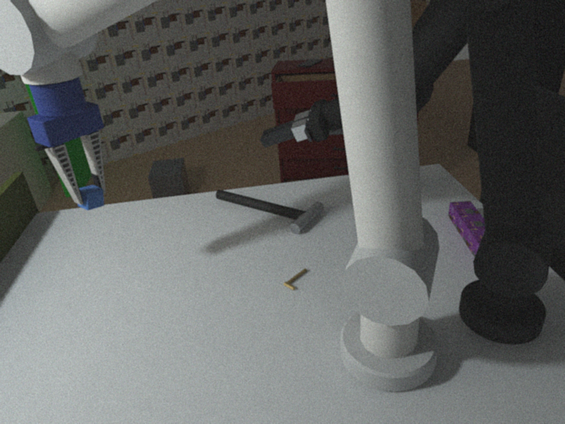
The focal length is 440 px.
Between the hammer seen at column 275, row 209 and the surface at column 365, row 95, the nearer to the camera turns out to be the surface at column 365, row 95.
The scene depth at the hex key seen at column 294, row 279 is 83 cm.
The estimated depth of the block seen at column 92, row 197 from the camera is 75 cm.
Of the surface at column 260, row 178 and the surface at column 509, row 211, the one with the larger depth is the surface at column 260, row 178.
